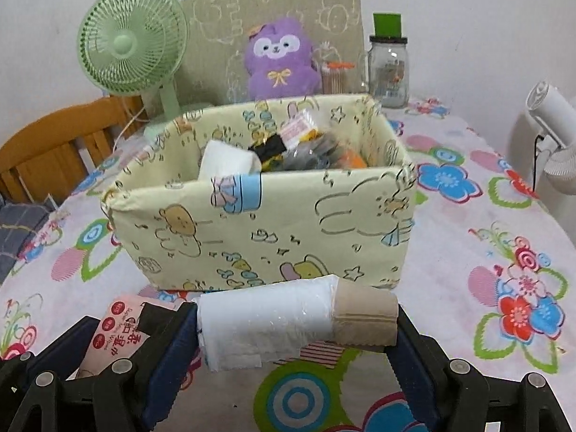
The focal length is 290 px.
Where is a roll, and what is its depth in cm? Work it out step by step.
Position in the image: (293, 324)
Opposite edges: (292, 280), (302, 348)
Span in the image = √((302 − 292)² + (348 − 280)²) = 69 px
Physical span ≈ 2.7 cm
Distance from the camera = focal length × physical span / span in the image = 290 × 2.7 / 69 = 11.3 cm
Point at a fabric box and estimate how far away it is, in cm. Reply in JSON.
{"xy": [265, 229], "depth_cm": 16.3}
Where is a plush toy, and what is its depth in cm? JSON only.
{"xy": [281, 60], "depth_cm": 47.1}
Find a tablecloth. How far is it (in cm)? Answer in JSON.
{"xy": [505, 258], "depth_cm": 20.1}
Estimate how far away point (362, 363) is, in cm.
16.2
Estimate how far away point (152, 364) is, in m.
0.073
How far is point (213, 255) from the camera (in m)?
0.181
